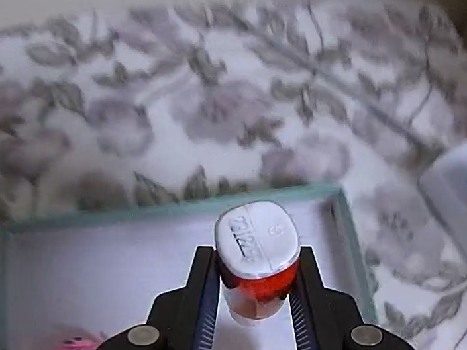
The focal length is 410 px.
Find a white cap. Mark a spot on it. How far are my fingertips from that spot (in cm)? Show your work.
Where the fingertips would meet: pixel (252, 263), depth ≈ 12.9 cm
White cap: pixel (258, 241), depth ≈ 10.3 cm
Ahead = object depth - fingertip depth = 10.3 - 12.9 = -2.6 cm
Right of the fingertips ≈ 0.1 cm
Down from the fingertips ≈ -1.3 cm
Distance = √(ahead² + right² + down²) = √((-2.6)² + 0.1² + (-1.3)²) = 2.9 cm
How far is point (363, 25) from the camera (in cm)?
36.9
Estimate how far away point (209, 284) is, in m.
0.102
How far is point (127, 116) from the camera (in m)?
0.307
